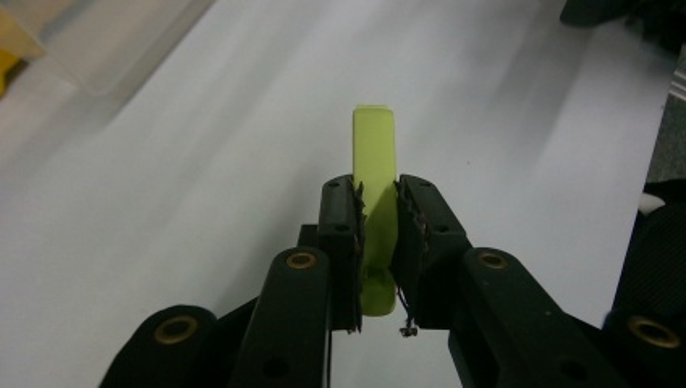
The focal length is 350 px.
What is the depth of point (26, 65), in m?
0.207
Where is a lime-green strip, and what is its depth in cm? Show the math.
Location: (372, 117)
Opposite edges: (372, 105), (378, 314)
Size in the image = sqrt((378 - 372)^2 + (314 - 105)^2) = 209 px
True size ≈ 5.6 cm
Depth = focal length * true size / size in the image = 350 * 5.6 / 209 = 9.4 cm
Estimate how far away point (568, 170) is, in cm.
19.8
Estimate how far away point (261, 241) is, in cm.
17.9
